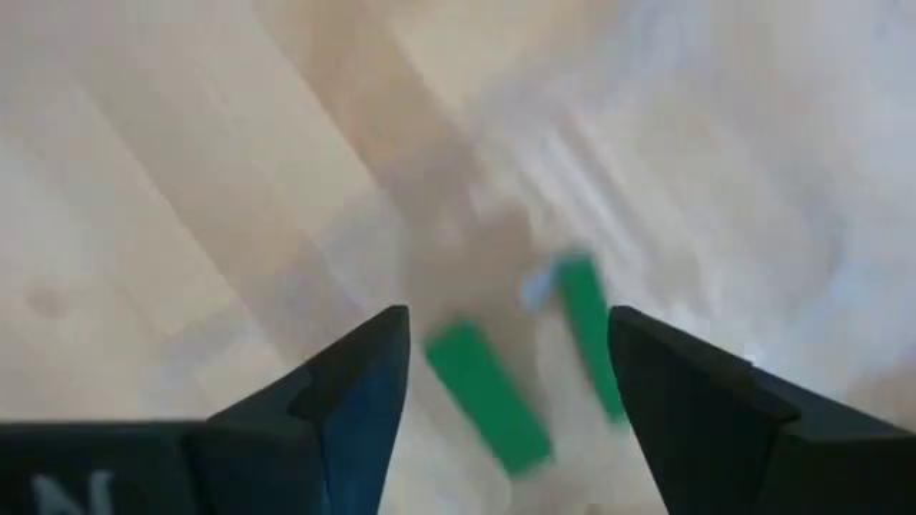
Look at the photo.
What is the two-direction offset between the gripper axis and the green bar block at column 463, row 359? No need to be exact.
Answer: left: 0.01 meters / down: 0.07 meters
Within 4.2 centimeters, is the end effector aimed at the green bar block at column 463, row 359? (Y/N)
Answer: N
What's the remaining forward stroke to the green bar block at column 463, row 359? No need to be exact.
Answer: 0.09 meters
